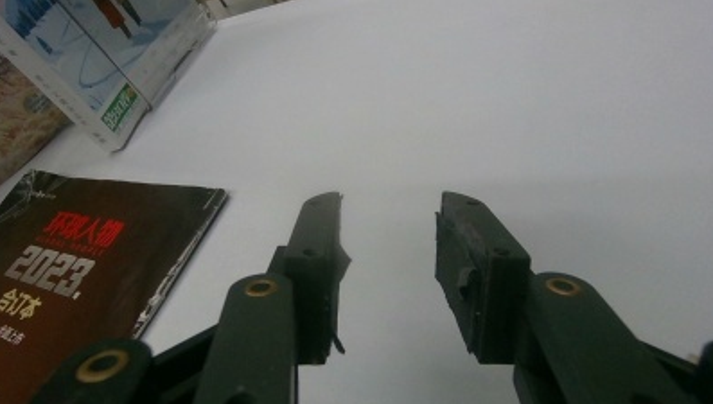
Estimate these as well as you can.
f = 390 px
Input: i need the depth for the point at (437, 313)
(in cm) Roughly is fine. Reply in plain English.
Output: The point at (437, 313) sits 14 cm from the camera.
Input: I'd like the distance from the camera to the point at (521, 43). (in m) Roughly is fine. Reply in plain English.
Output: The estimated depth of the point at (521, 43) from the camera is 0.22 m.
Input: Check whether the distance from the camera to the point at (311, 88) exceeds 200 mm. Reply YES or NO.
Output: YES
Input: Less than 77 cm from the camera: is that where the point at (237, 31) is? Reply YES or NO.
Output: YES
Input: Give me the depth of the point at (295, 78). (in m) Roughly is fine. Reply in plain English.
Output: Seen from the camera, the point at (295, 78) lies at a depth of 0.28 m.
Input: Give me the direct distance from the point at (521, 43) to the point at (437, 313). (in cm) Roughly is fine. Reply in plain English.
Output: The point at (521, 43) and the point at (437, 313) sit about 17 cm from each other.
